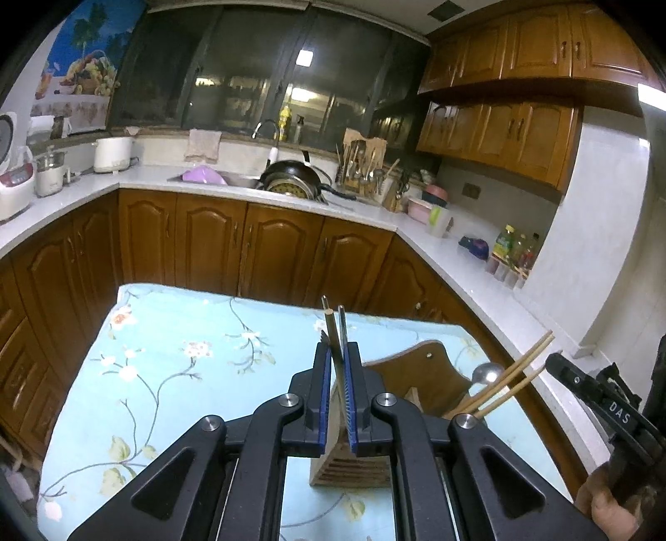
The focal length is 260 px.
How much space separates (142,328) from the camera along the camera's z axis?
0.34 metres

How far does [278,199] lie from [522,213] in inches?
49.90

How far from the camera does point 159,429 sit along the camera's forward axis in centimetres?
22.5

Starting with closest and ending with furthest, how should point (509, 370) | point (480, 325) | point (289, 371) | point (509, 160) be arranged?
point (509, 370), point (289, 371), point (480, 325), point (509, 160)

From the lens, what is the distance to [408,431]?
63 mm

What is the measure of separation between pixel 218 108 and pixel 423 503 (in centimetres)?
220.3

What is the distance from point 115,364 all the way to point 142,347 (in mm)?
55

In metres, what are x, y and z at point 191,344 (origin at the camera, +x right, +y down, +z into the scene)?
(-0.218, 0.088, 0.355)

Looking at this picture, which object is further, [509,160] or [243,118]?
[243,118]

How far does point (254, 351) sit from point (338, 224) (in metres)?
0.94

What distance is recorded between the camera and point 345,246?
1284 mm

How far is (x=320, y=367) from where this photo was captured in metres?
0.10

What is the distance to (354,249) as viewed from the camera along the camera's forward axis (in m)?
1.30

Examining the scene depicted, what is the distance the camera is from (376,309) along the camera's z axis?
1363 mm

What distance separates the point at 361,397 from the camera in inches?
3.14

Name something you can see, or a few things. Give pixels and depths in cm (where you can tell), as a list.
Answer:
- metal handle (343, 323)
- spoon (485, 371): 23.7 cm
- white counter (454, 258)
- black pan (292, 168): 121.6 cm
- floral tablecloth (175, 366): 31.0 cm
- wooden utensil holder (410, 377): 22.4 cm

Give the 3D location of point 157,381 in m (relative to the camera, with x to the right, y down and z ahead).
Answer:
(-0.238, 0.128, 0.278)

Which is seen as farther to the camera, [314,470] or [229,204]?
[229,204]
